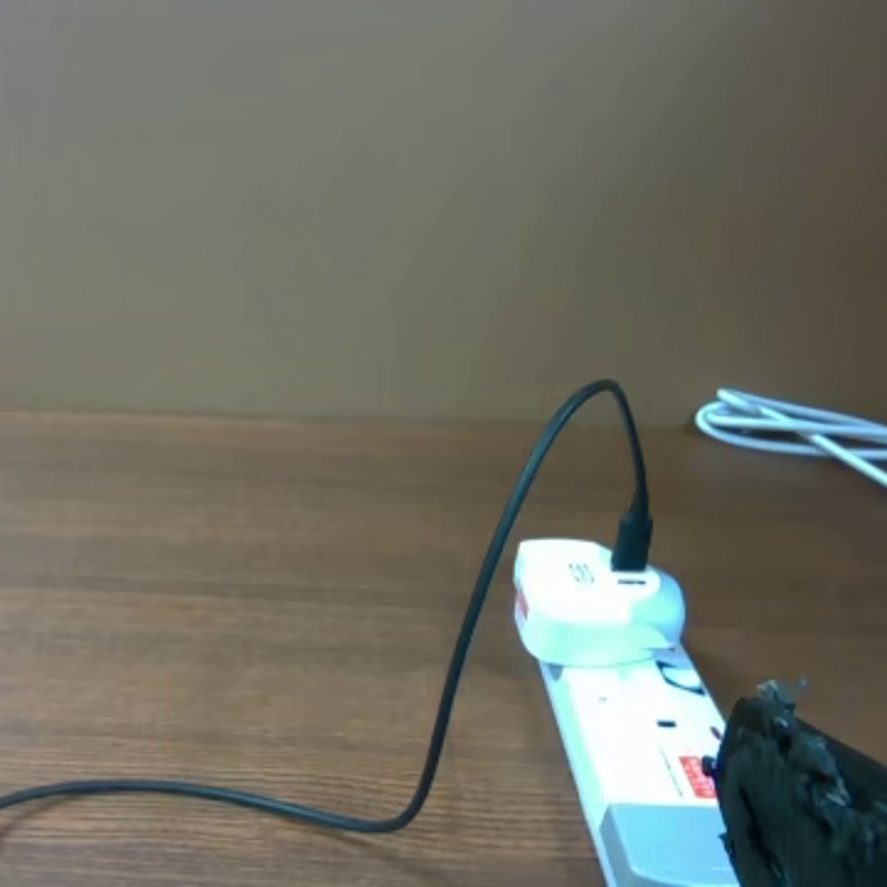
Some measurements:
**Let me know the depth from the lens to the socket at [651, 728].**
I'd say 32 cm.

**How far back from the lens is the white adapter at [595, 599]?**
About 34 cm.

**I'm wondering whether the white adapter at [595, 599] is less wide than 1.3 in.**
No.

